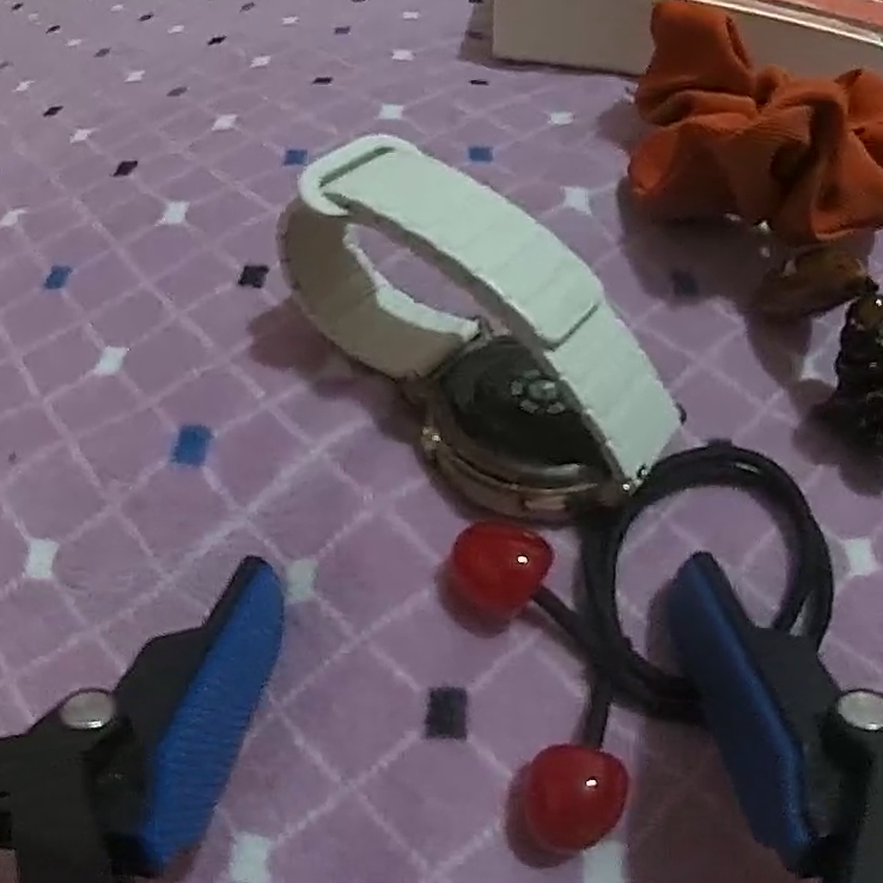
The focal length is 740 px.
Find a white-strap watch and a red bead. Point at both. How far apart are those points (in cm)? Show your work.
White-strap watch: pixel (515, 424), depth ≈ 13.1 cm
Red bead: pixel (574, 786), depth ≈ 8.8 cm
Gap in the image plane ≈ 4.7 cm
Depth gap = 13.1 - 8.8 = 4.3 cm
Distance = √(gap in the image plane² + depth gap²) = √(4.7² + 4.3²) = 6.4 cm
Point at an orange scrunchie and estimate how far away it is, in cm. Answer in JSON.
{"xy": [807, 159], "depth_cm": 15.0}
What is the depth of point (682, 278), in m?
0.173
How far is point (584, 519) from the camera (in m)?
0.127
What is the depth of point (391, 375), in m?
0.146
